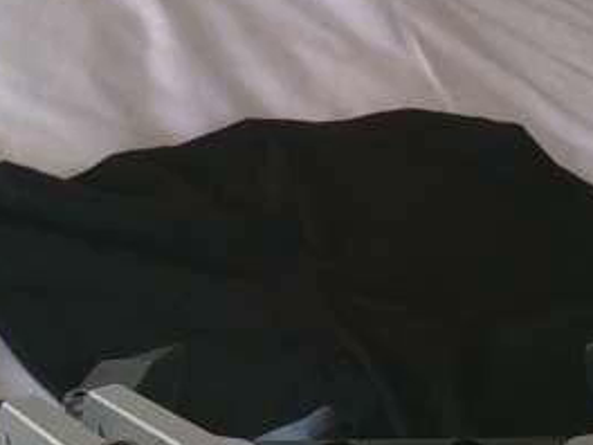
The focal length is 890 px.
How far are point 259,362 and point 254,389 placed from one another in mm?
14

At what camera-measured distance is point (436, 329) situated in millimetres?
402

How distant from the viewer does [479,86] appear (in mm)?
667

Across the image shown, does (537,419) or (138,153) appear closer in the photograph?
(537,419)

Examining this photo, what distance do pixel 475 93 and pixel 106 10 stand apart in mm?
271

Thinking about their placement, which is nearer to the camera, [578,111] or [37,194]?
[37,194]

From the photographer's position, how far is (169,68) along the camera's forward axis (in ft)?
1.81

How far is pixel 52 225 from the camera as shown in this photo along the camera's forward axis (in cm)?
38.8

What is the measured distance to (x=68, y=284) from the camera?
362 mm

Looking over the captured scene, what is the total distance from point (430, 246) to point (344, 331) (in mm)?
107

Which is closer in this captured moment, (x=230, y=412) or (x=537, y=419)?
(x=230, y=412)

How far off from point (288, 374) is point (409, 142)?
0.24m

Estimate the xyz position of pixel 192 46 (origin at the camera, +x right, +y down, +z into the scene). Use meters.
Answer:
(-0.069, -0.118, 0.592)

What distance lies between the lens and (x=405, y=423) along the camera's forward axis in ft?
1.09

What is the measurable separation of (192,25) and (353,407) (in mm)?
367

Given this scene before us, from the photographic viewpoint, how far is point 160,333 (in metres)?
0.35

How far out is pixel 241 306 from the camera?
376 mm

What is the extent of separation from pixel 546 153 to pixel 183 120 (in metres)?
0.23

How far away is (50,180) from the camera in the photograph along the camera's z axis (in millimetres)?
406

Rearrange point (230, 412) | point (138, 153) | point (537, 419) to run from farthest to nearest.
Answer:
1. point (138, 153)
2. point (537, 419)
3. point (230, 412)

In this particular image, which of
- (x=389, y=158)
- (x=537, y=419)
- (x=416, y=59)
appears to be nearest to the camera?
(x=537, y=419)

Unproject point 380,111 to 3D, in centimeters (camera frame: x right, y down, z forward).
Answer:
(5.6, -7.4, 58.2)

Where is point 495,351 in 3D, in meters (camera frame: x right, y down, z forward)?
(0.090, 0.058, 0.400)
